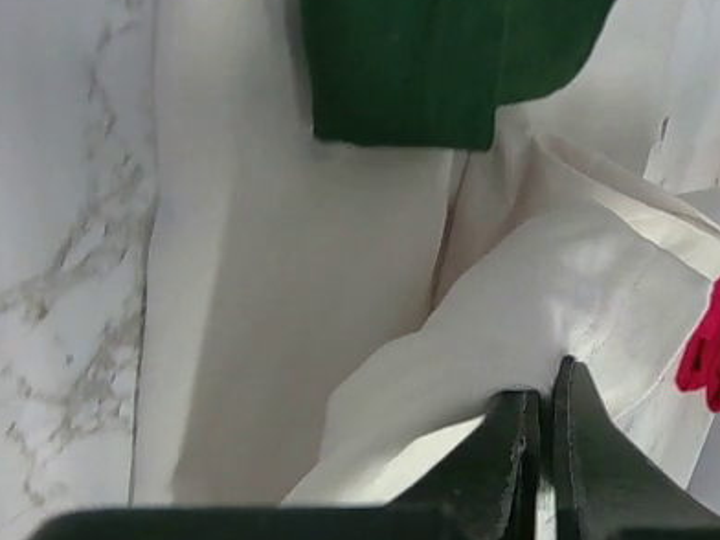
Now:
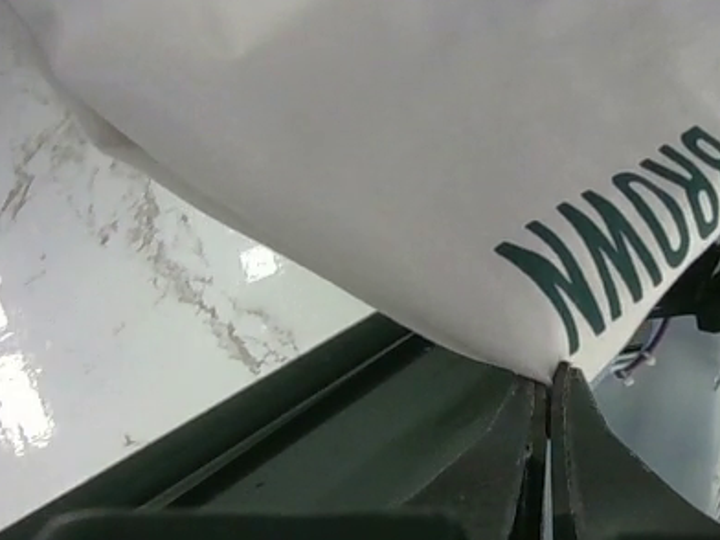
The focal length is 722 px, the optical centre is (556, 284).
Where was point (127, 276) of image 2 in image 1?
out of view
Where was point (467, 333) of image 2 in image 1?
moved
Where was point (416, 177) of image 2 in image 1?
out of view
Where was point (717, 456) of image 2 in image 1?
out of view
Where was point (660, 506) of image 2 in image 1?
on the gripper
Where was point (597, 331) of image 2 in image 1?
out of view
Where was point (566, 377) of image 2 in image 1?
on the gripper
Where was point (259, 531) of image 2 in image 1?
on the gripper
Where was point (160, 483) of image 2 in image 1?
out of view
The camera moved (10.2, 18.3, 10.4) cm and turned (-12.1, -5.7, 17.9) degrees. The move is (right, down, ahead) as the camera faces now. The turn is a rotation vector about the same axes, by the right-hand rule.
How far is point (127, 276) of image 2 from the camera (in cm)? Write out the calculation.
In image 1: out of view, so can't triangulate
Depth ≈ 24.3 cm
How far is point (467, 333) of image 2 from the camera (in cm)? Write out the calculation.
In image 1: it moved, so can't triangulate
Depth ≈ 14.7 cm
